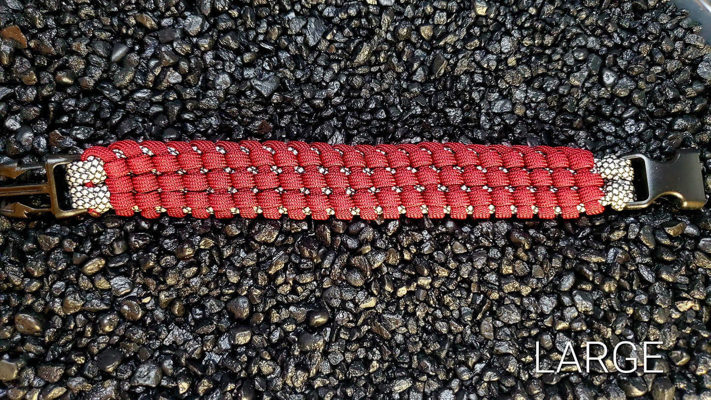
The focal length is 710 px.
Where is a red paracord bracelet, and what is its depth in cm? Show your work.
Pixel: (336, 178)
Endpoints: (67, 174), (618, 195)
Size in the image = √((618 − 67)² + (195 − 174)²) = 551 px
Physical size ≈ 19.6 cm
Distance = focal length × physical size ÷ size in the image = 710 × 19.6 ÷ 551 = 25.3 cm
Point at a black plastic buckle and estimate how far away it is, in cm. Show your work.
Pixel: (668, 180)
Endpoints: (633, 180), (702, 180)
Size in the image = 702 − 633 = 69 px
Physical size ≈ 2.5 cm
Distance = focal length × physical size ÷ size in the image = 710 × 2.5 ÷ 69 = 25.7 cm
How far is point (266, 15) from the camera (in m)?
0.265
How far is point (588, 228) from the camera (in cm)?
26.0
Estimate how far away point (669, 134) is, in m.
0.268
